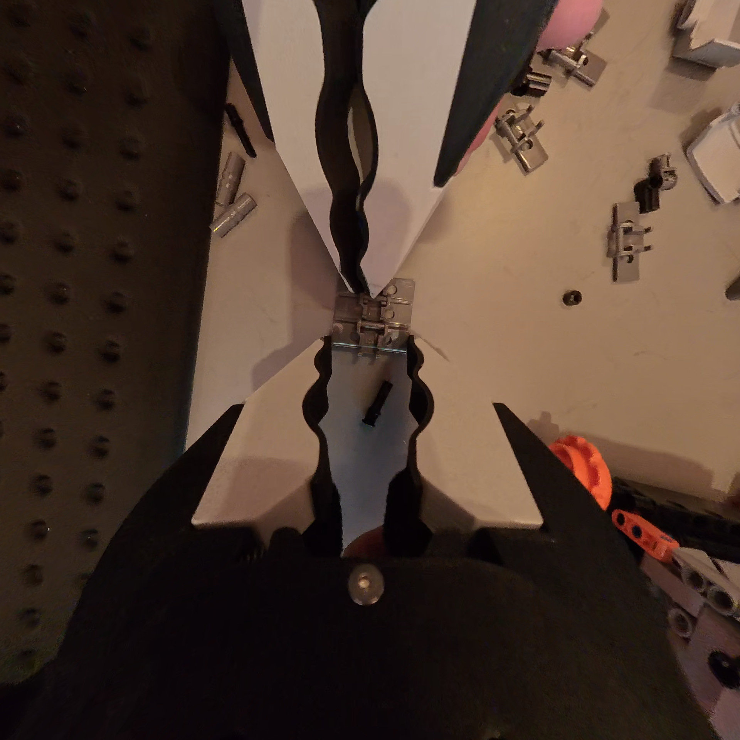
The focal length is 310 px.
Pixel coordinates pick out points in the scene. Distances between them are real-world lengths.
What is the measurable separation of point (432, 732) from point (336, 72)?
0.440ft

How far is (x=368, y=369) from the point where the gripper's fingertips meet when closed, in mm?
16

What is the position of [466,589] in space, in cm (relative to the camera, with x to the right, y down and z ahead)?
(1.5, 3.5, 4.9)

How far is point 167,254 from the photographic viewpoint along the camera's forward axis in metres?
0.139

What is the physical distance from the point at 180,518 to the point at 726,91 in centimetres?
28.4

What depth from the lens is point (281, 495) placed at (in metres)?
0.067

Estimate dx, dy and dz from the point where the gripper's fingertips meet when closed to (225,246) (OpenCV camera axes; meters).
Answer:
(-0.072, -0.046, 0.001)

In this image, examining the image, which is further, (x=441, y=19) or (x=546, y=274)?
(x=546, y=274)

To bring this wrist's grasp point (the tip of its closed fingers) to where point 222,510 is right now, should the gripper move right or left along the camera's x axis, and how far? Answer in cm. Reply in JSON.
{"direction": "left", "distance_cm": 3.1}

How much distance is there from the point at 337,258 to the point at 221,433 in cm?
8.1

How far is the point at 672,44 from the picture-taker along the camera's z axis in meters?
0.150

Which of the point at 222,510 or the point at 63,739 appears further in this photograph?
the point at 222,510

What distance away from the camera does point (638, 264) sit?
0.155 metres

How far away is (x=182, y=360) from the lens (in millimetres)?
150

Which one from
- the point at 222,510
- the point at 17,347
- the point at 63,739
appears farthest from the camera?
the point at 17,347

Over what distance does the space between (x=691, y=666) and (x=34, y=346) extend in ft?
0.882

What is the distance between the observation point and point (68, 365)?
0.136m

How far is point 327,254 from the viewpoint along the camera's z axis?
0.155 metres

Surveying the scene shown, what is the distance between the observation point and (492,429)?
0.276ft

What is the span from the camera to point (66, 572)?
0.142m

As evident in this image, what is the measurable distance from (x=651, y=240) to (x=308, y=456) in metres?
0.197

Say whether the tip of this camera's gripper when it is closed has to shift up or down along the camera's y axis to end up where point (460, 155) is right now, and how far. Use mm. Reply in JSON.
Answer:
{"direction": "up", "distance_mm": 41}

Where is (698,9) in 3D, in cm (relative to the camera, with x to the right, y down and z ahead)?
(14.7, -16.1, 13.9)

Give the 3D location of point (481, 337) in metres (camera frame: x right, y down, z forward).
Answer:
(0.057, -0.017, 0.160)

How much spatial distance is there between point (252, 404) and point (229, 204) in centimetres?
11.1

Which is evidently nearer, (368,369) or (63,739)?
(63,739)

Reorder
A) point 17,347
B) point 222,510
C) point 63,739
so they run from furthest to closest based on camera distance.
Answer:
1. point 17,347
2. point 222,510
3. point 63,739
